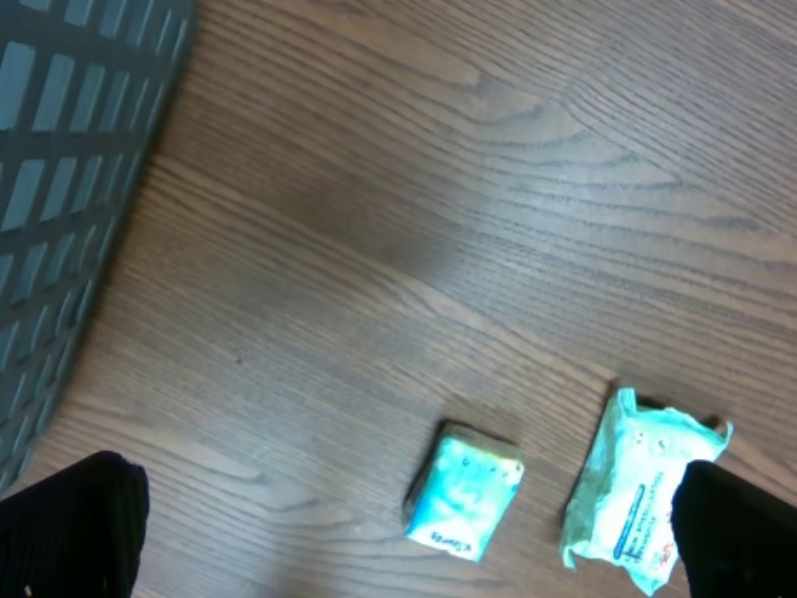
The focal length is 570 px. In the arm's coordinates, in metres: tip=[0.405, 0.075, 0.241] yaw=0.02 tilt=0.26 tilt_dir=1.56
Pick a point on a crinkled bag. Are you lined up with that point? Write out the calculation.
Crinkled bag: at (650, 441)
Spot straight below the gripper: (400, 262)
Offset right in the image ~ 0.150 m
Offset up in the image ~ -0.103 m
Image right, in the arm's axes = (cos(yaw), sin(yaw)) = (cos(0.02), sin(0.02)) = (1.000, 0.020)
Image up, in the arm's axes = (-sin(yaw), cos(yaw)) = (-0.020, 1.000)
Move = offset right * image right + offset up * image up = 0.150 * (1.000, 0.020) + (-0.103) * (-0.020, 1.000) = (0.152, -0.100) m
Goal = tip + move = (0.405, 0.075) + (0.152, -0.100) = (0.557, -0.025) m
Distance to move = sqrt(0.152**2 + (-0.100)**2) = 0.182 m
Lined up (within 0.02 m)? 0.182 >= 0.02, so no
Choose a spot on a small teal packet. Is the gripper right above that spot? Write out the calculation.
Small teal packet: at (468, 479)
Spot straight below the gripper: (400, 262)
Offset right in the image ~ 0.041 m
Offset up in the image ~ -0.127 m
Image right, in the arm's axes = (cos(yaw), sin(yaw)) = (cos(0.02), sin(0.02)) = (1.000, 0.020)
Image up, in the arm's axes = (-sin(yaw), cos(yaw)) = (-0.020, 1.000)
Move = offset right * image right + offset up * image up = 0.041 * (1.000, 0.020) + (-0.127) * (-0.020, 1.000) = (0.044, -0.126) m
Goal = tip + move = (0.405, 0.075) + (0.044, -0.126) = (0.449, -0.051) m
Distance to move = sqrt(0.044**2 + (-0.126)**2) = 0.133 m
Lined up (within 0.02 m)? 0.133 >= 0.02, so no
